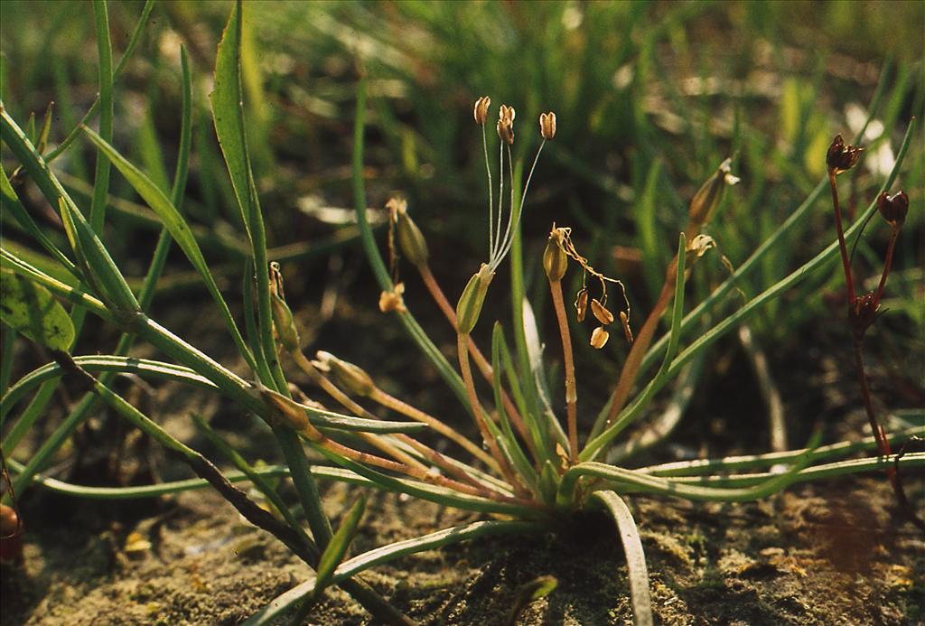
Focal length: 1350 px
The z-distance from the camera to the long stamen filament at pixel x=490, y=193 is 98 mm.
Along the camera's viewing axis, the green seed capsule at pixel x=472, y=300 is 97 mm out.
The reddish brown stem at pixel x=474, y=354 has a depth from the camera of 105 mm.
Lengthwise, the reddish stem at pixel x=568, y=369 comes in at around 14 mm.
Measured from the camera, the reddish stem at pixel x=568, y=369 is 99 mm away.
